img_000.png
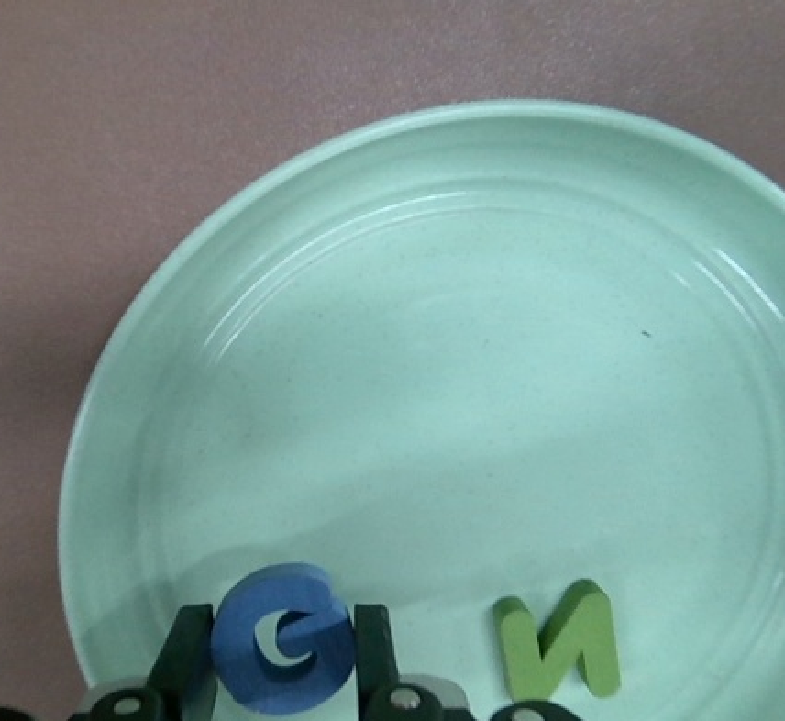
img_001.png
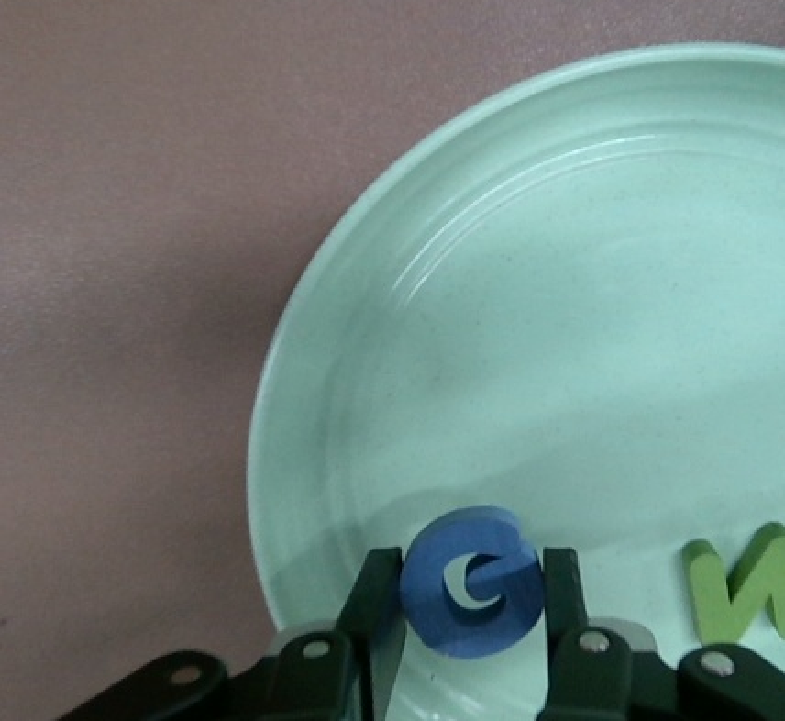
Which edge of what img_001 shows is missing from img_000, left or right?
left
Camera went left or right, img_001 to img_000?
right
